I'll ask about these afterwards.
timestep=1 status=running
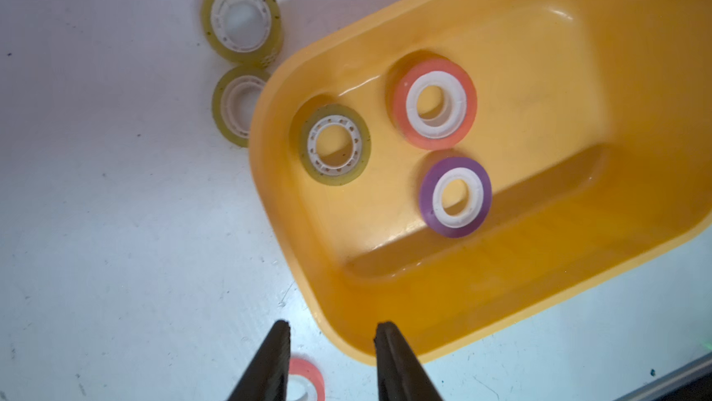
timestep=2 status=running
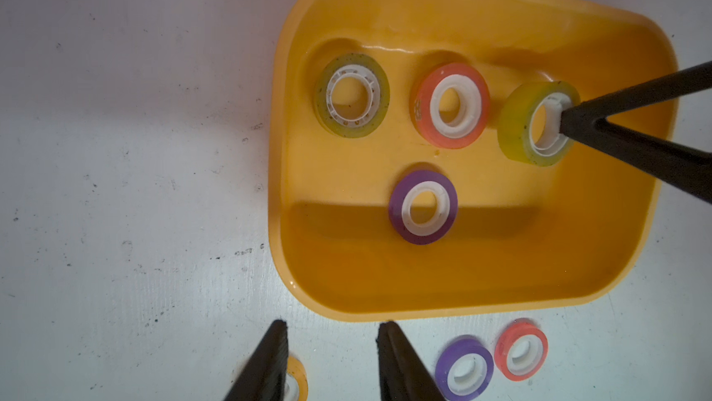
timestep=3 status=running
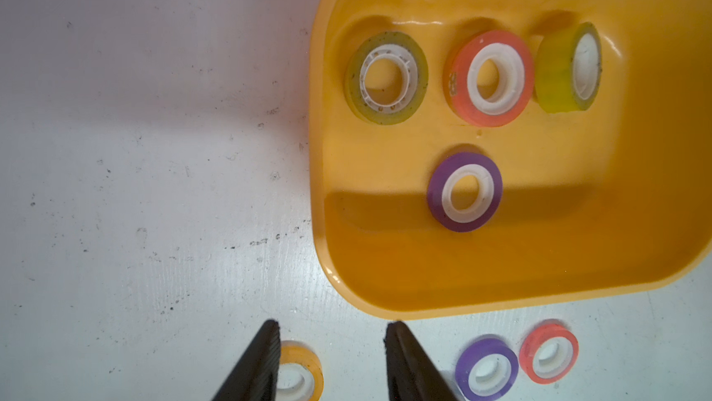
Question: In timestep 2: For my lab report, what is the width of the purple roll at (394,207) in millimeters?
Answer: 55 millimeters

